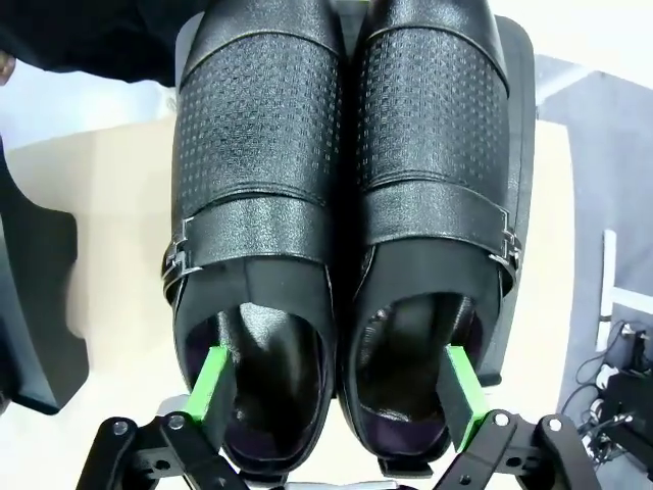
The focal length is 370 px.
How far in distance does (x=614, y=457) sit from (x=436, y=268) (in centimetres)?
187.9

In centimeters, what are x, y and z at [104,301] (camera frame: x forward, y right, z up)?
(30.1, -20.9, -4.6)

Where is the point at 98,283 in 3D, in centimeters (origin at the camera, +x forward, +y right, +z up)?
(30.0, -21.5, -2.9)

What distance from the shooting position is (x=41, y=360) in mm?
235

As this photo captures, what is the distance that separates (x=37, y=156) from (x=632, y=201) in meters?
1.774

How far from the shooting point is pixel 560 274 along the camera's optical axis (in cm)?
29.9

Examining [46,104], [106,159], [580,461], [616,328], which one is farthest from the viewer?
[616,328]

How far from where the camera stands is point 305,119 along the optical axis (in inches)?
5.24

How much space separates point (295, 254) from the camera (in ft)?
0.406

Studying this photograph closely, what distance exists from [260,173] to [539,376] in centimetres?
32.6

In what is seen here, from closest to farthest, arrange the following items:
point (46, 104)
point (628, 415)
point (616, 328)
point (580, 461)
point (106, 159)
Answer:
point (580, 461), point (106, 159), point (628, 415), point (46, 104), point (616, 328)

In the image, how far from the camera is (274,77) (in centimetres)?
13.0

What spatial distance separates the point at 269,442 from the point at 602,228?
148.7 centimetres

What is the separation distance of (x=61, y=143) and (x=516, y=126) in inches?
15.56

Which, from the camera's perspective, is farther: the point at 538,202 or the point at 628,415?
the point at 628,415

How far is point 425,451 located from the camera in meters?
0.147

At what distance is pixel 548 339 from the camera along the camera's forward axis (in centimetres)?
30.2

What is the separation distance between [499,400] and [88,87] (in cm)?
149.3

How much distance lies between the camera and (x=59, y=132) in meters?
1.057

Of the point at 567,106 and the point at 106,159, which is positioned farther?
the point at 567,106

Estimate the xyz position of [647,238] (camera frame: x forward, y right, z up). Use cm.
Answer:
(114.6, 136.2, 6.0)

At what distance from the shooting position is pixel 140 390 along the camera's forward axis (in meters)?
0.306

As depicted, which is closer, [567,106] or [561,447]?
[561,447]
